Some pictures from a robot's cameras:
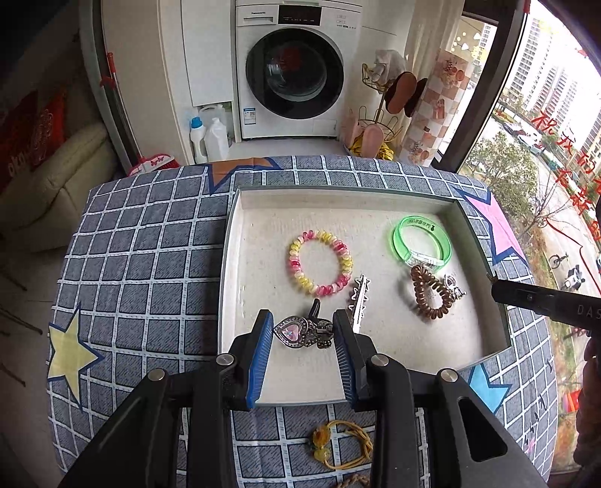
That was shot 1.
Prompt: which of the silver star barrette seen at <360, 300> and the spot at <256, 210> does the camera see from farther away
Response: The spot at <256, 210>.

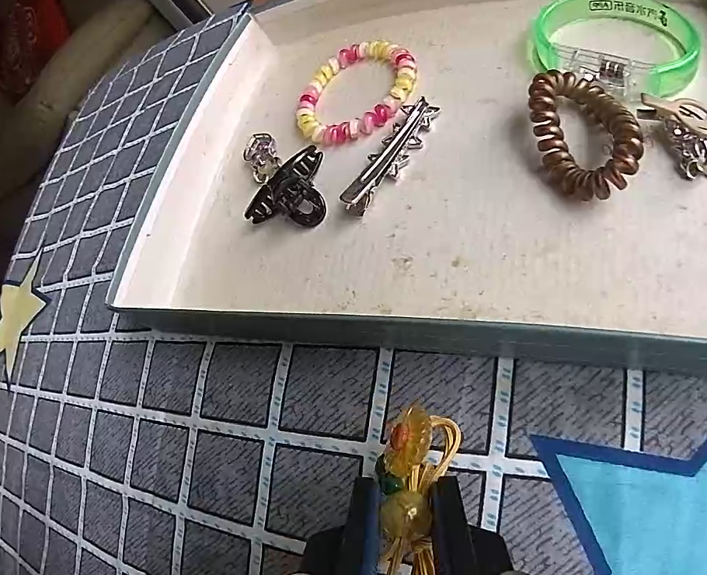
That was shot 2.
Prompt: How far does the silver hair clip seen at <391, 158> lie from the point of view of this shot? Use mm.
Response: 191 mm.

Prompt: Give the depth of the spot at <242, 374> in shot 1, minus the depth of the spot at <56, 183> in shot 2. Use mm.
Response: -321 mm.

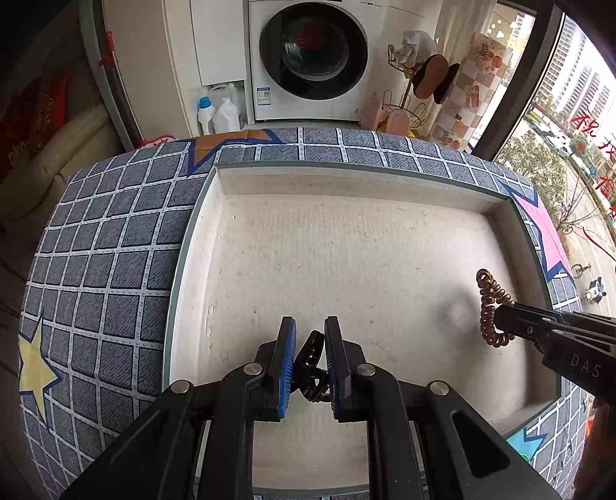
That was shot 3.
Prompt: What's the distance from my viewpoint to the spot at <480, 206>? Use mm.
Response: 196 mm.

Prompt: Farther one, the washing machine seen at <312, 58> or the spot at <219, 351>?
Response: The washing machine seen at <312, 58>.

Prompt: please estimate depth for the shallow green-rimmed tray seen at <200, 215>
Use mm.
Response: 149 mm.

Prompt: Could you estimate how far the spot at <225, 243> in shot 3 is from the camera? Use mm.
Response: 169 mm.

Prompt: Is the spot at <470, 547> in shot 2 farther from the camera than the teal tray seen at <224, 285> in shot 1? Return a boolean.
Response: False

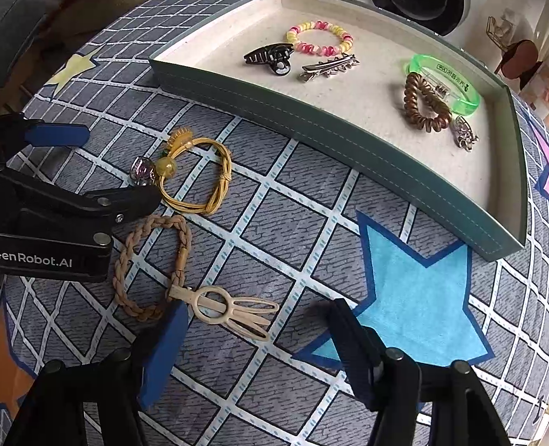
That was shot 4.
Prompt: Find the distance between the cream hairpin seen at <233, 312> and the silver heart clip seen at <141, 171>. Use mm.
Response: 108 mm.

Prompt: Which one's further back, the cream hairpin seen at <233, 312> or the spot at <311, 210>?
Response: The spot at <311, 210>.

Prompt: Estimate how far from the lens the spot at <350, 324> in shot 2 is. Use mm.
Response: 144 mm.

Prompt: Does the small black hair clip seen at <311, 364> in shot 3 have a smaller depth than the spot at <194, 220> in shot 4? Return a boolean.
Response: True

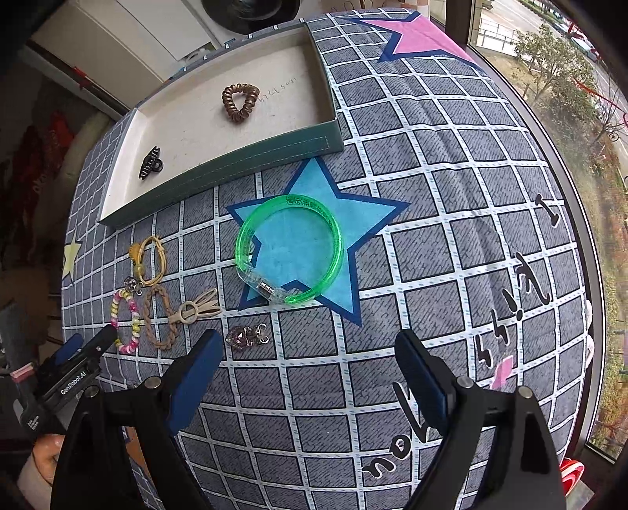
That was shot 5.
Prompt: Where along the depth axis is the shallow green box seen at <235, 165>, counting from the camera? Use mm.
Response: 174 mm.

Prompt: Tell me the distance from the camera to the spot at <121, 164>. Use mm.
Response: 240 mm.

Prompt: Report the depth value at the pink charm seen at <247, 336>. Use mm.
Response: 167 mm.

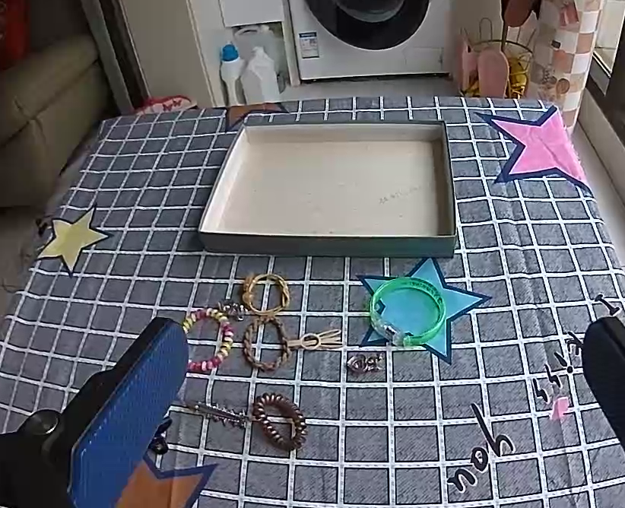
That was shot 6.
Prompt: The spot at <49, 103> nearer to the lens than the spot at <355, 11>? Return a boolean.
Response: True

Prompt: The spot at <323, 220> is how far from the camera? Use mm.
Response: 557 mm.

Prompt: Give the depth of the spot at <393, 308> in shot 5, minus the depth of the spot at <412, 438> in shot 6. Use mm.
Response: -239 mm.

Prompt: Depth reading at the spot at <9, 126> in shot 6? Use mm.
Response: 1120 mm.

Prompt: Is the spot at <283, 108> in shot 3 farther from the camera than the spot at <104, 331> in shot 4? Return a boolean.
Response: True

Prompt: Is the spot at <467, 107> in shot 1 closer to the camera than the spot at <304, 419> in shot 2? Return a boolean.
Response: False

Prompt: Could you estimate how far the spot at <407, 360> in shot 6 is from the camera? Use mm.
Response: 435 mm.

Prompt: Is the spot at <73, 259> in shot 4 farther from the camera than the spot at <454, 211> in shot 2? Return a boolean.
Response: False

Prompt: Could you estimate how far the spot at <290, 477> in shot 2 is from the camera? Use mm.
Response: 166 mm.

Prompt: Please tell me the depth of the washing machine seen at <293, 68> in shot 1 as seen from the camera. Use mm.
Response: 819 mm.

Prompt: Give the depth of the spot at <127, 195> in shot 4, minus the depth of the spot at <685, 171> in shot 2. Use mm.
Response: -26 mm.

